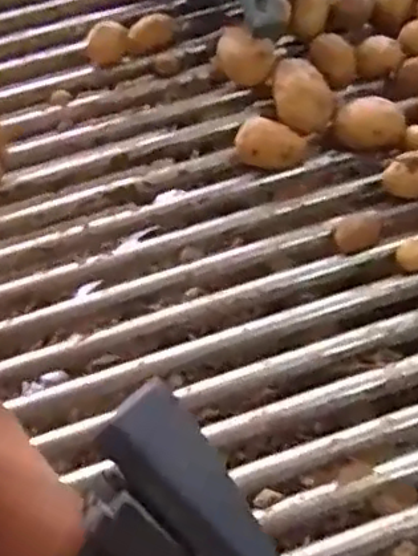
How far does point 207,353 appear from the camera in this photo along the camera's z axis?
1.901ft

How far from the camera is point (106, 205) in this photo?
643 millimetres

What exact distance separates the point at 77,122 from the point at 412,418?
360mm

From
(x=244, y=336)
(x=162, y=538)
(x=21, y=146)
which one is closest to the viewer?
(x=162, y=538)

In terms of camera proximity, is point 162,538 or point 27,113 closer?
point 162,538

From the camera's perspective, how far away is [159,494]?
0.246 meters

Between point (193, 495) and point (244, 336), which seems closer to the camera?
point (193, 495)

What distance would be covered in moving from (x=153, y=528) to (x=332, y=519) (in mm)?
309

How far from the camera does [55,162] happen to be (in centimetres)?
65.7

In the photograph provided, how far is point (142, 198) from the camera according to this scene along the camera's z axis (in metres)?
0.645

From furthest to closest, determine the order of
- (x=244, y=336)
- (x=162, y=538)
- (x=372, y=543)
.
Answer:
(x=244, y=336)
(x=372, y=543)
(x=162, y=538)

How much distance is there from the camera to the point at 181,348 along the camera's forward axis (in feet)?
1.904

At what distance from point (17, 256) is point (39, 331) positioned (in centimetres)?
6.8

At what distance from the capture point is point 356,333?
0.595 meters

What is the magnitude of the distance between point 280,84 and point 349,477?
309 millimetres

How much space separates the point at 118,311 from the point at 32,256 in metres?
0.083

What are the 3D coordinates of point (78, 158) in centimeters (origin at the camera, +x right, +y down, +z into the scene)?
(-10.9, -10.0, 66.2)

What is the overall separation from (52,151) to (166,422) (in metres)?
0.445

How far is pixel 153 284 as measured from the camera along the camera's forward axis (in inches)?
24.00

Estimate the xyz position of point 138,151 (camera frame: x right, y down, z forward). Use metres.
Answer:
(-0.059, -0.107, 0.668)

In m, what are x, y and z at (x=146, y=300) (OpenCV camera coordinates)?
(-0.047, 0.017, 0.606)

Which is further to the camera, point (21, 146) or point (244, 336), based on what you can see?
point (21, 146)

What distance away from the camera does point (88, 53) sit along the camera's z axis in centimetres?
69.6
